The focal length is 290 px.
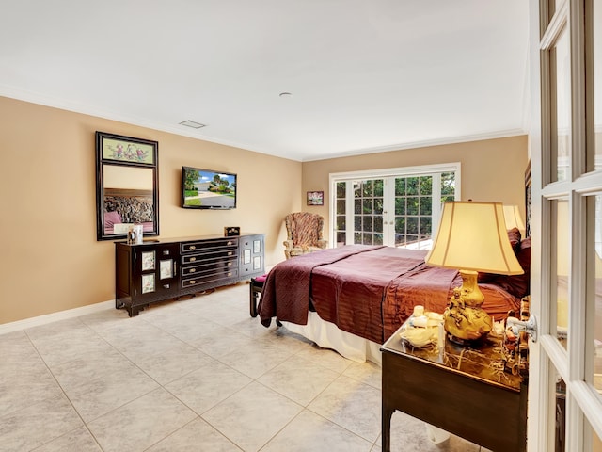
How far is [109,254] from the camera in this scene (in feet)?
12.2

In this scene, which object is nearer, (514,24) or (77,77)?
(514,24)

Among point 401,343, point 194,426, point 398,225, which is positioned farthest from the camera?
point 398,225

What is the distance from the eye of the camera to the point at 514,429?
1069 mm

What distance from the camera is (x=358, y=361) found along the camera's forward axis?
8.02 feet

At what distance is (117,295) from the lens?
3756mm

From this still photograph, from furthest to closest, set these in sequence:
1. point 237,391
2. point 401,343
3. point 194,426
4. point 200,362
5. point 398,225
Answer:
point 398,225 > point 200,362 > point 237,391 > point 194,426 > point 401,343

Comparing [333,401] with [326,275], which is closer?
[333,401]

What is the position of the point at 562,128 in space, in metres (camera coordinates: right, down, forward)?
(0.56, -0.21, 0.63)

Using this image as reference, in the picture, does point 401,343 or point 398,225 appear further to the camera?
point 398,225

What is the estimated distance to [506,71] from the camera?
2.52m

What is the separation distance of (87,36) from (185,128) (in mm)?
2240

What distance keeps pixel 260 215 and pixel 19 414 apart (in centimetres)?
424

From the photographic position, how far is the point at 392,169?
533cm

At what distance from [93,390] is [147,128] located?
324 cm

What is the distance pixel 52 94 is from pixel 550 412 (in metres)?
4.44

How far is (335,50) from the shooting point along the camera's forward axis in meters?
2.22

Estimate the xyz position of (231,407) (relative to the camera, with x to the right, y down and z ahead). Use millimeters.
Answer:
(-448, 1172, 1880)

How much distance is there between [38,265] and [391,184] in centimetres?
527

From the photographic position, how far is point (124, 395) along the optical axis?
199 cm

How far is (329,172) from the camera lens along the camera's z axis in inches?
245

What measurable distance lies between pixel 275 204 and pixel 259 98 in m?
3.00

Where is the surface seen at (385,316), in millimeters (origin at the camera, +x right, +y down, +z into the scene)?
(632, 681, 2180)
